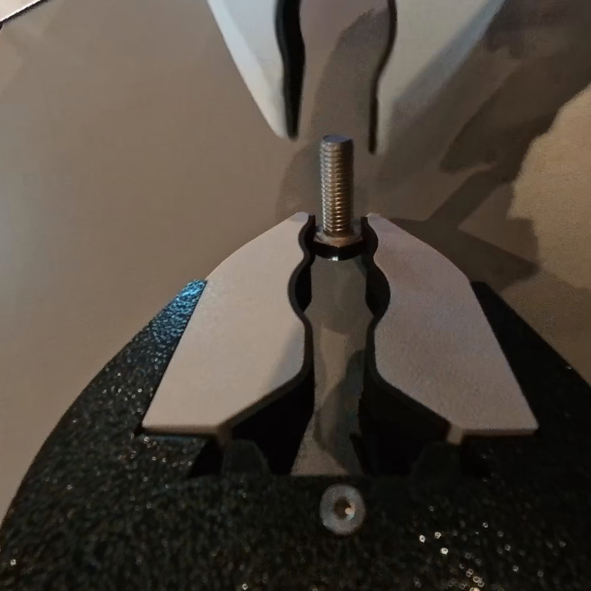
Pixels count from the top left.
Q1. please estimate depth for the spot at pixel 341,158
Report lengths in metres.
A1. 0.102 metres.

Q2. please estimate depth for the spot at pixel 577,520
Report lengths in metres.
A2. 0.053 metres.

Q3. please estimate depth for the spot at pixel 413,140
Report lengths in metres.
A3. 0.144 metres.

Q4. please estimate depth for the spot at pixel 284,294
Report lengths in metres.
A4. 0.092 metres.

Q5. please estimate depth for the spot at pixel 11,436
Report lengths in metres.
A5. 0.219 metres.

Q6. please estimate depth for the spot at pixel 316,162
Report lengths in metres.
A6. 0.164 metres.

